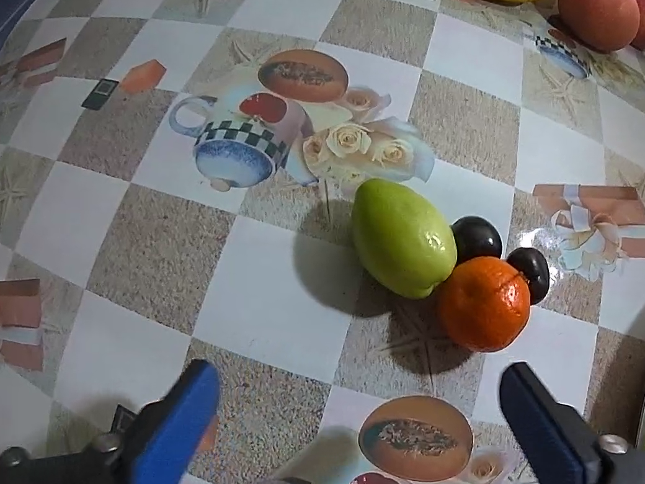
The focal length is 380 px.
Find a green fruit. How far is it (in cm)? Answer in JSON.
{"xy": [402, 237], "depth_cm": 14.4}
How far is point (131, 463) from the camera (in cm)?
6.0
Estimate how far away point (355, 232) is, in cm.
15.7
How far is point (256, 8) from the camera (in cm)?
21.4
